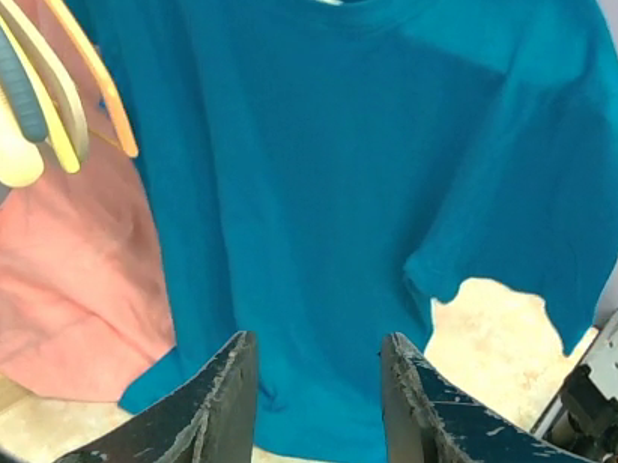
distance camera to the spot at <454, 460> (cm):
7.0
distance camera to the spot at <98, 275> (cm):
69.6
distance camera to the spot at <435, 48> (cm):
36.4
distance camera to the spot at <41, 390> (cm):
63.4
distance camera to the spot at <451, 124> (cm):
38.9
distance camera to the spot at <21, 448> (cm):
60.0
